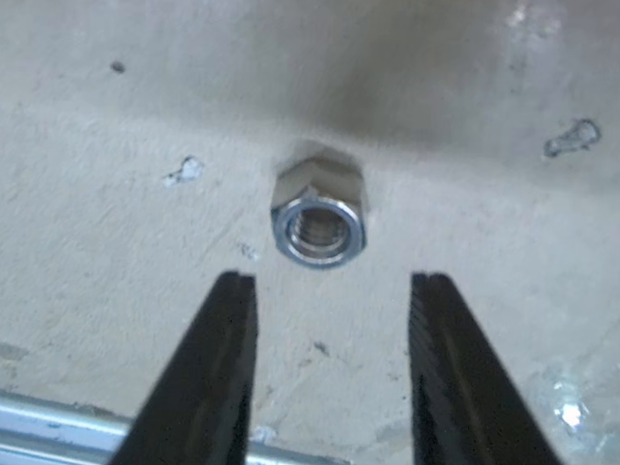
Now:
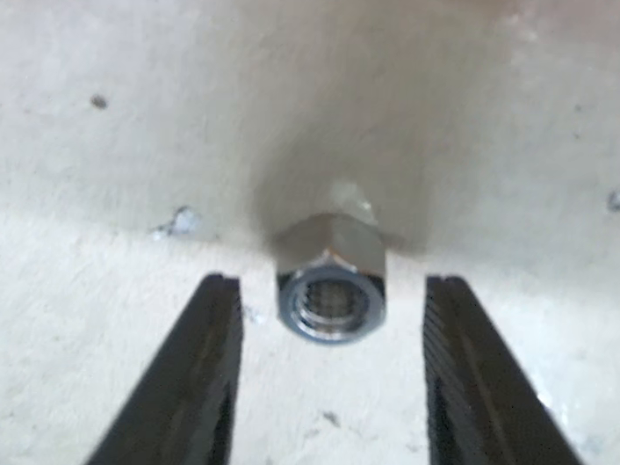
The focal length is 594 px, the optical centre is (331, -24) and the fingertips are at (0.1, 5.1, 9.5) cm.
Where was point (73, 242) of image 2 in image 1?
[99, 188]
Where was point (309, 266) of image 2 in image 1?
[297, 202]
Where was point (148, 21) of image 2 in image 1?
out of view
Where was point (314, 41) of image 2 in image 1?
[290, 13]
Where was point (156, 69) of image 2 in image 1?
[163, 39]
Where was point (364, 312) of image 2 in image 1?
[346, 240]
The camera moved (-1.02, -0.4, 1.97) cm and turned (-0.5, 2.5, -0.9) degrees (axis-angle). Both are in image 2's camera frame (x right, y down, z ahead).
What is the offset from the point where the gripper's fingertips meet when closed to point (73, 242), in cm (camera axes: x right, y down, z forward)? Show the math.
Match in image 1: (99, 188)
Lens distortion: small
With the camera's turn undone = (99, 188) rotated by (0.5, -2.5, 0.9) degrees = (66, 182)
Disparity in y = 182 − 242 = -60 px
Pixels from centre = 182 − (-24) = 206 px
Depth = (focal length × move down − pixels from centre × move ahead) / disparity = (594 × (-0.4) − 206 × 1.97) / (-60) = (-237.6 − 405.82) / (-60) = -643.42 / (-60) = 10.7 cm
Right of the camera ≈ -4.7 cm
Down from the camera ≈ 4.5 cm
From the fingertips = (right, down, depth) − fingertips = (-4.7, 4.5, 10.7) − (0.1, 5.1, 9.5) = (-4.8, -0.6, 1.2) cm
Between the fingers? maybe
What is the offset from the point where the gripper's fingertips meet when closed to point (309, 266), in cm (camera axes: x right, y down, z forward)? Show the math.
Match in image 1: (297, 202)
Lens distortion: small
With the camera's turn undone = (297, 202) rotated by (0.5, -2.5, 0.9) degrees = (268, 196)
Disparity in y = 196 − 266 = -70 px
Pixels from centre = 196 − (-24) = 220 px
Depth = (focal length × move down − pixels from centre × move ahead) / disparity = (594 × (-0.4) − 220 × 1.97) / (-70) = (-237.6 − 433.4) / (-70) = -671 / (-70) = 9.6 cm
Right of the camera ≈ -0.4 cm
Down from the camera ≈ 4.4 cm
From the fingertips = (right, down, depth) − fingertips = (-0.4, 4.4, 9.6) − (0.1, 5.1, 9.5) = (-0.5, -0.7, 0.1) cm
Between the fingers? yes
